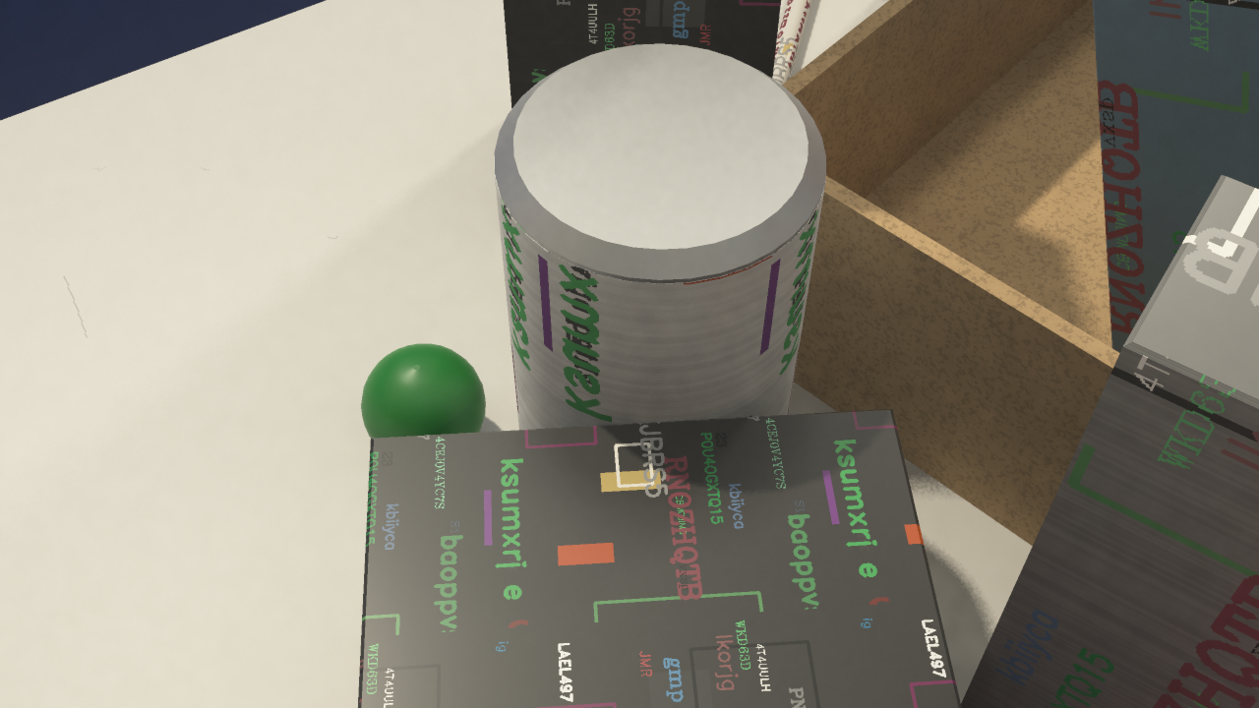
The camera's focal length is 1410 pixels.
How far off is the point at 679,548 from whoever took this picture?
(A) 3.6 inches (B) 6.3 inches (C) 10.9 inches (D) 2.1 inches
C
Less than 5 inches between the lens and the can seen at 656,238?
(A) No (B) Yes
A
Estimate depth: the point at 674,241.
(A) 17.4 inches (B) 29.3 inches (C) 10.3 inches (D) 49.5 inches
C
